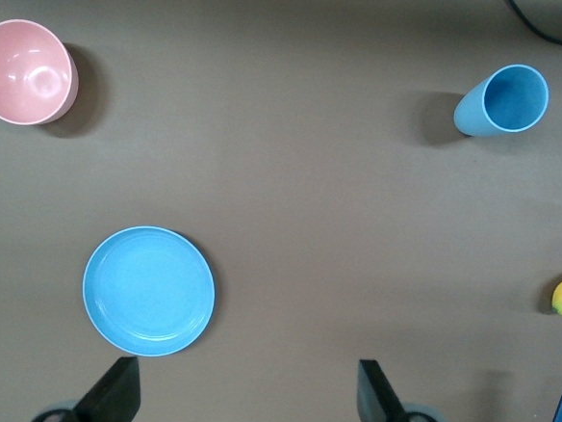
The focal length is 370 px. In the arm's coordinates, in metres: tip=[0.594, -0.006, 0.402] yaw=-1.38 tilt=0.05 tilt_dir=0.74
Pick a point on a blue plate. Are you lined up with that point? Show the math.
Blue plate: pixel (147, 292)
Going straight down, the gripper lands at: (273, 252)
Offset right in the picture ≈ -0.195 m
Offset up in the picture ≈ -0.058 m
Picture right, in the arm's axes = (cos(yaw), sin(yaw)) = (cos(-1.38), sin(-1.38)) = (0.190, -0.982)
Picture up, in the arm's axes = (-sin(yaw), cos(yaw)) = (0.982, 0.190)
Move = offset right × picture right + offset up × picture up = -0.195 × (0.190, -0.982) + (-0.058) × (0.982, 0.190) = (-0.094, 0.180) m
Goal = tip + move = (0.594, -0.006) + (-0.094, 0.180) = (0.500, 0.174) m
Distance to move = √((-0.094)² + 0.180²) = 0.203 m
Lined up (within 0.02 m)? 0.203 ≥ 0.02, so no
